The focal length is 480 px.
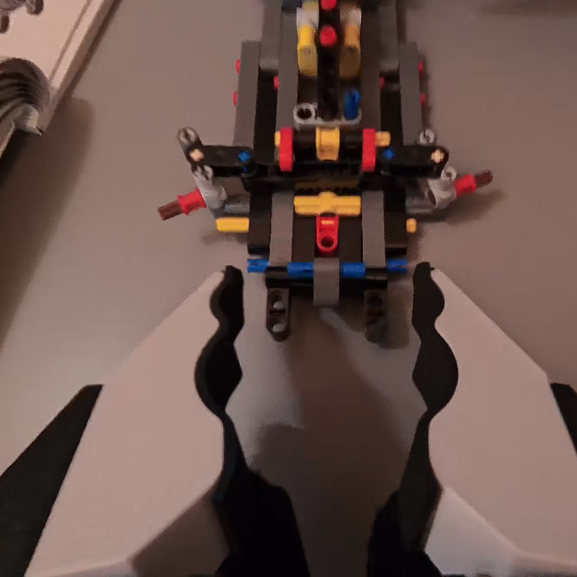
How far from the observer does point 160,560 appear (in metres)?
0.062

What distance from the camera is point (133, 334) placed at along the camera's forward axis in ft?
0.584

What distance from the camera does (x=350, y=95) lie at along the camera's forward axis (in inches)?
6.75

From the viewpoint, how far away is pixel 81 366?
0.176 m

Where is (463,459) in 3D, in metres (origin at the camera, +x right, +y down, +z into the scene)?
(0.028, 0.028, 0.073)

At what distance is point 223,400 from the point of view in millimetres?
103

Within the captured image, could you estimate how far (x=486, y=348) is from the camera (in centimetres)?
9.8

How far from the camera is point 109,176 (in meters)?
0.206

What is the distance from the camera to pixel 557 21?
8.03 inches

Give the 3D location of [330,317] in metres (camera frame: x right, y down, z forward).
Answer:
(0.016, 0.011, 0.169)

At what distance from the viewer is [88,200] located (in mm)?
203
